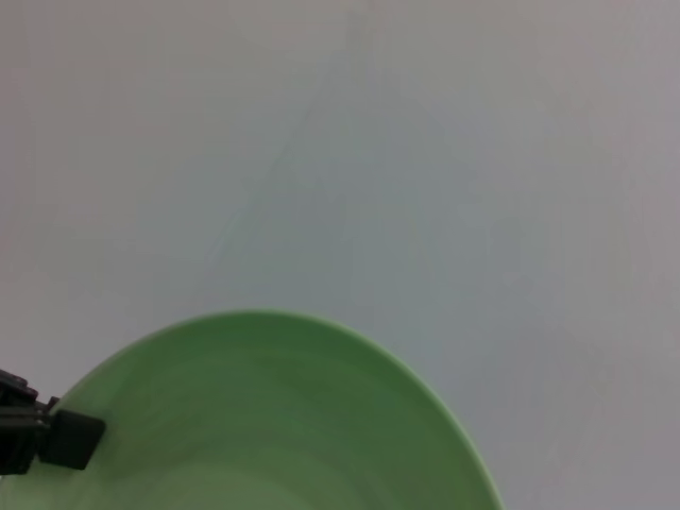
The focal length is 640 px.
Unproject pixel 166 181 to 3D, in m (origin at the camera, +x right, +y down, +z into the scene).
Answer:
(-0.180, -0.075, 0.643)

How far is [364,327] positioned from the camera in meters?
0.580

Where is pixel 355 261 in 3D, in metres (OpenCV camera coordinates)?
(0.008, 0.005, 0.597)

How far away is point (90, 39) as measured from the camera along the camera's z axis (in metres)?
0.679

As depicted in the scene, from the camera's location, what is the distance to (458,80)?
24.36 inches

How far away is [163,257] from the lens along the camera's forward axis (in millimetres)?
626

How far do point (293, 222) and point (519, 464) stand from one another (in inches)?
11.51

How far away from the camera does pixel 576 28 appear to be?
607 mm

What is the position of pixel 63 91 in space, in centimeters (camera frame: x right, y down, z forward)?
(-29.5, -17.1, 67.4)

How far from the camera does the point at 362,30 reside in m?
0.648

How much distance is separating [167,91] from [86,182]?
12.2 centimetres

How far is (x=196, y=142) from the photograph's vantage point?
0.648m

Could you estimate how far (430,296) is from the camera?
1.892 feet

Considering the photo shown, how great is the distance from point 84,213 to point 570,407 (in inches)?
19.20

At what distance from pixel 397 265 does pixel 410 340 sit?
0.070 metres

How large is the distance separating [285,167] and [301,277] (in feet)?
0.369

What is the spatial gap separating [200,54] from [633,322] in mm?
486

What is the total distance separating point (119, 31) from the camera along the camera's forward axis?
0.678 metres
